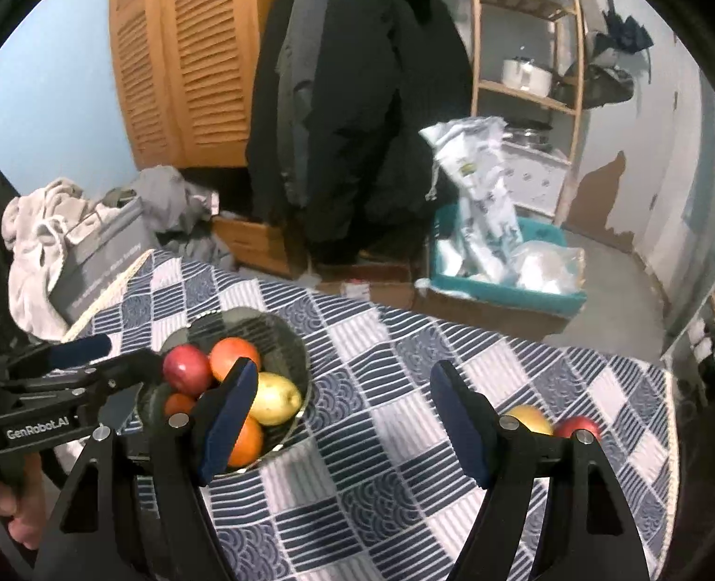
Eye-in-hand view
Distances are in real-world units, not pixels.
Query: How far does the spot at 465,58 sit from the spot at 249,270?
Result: 1.031m
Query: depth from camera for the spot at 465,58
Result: 0.558m
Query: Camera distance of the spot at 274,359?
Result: 0.380m
